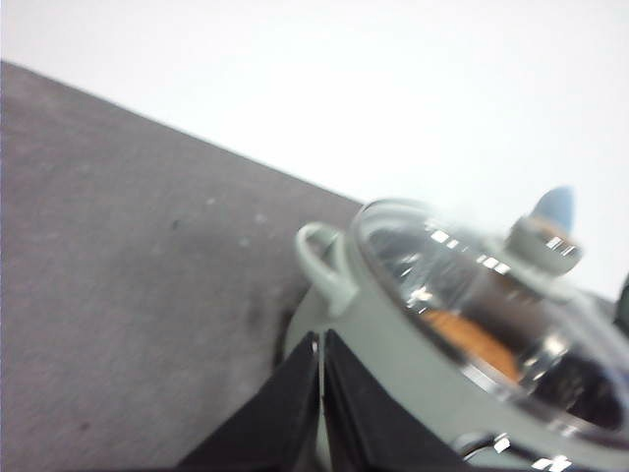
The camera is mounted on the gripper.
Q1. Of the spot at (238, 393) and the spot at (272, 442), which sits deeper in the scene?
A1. spot at (238, 393)

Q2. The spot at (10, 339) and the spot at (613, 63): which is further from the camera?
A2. spot at (613, 63)

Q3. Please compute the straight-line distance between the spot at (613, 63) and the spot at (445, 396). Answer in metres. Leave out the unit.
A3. 0.753

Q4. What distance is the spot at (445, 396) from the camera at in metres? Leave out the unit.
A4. 0.234

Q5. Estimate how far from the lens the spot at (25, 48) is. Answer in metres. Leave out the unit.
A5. 0.636

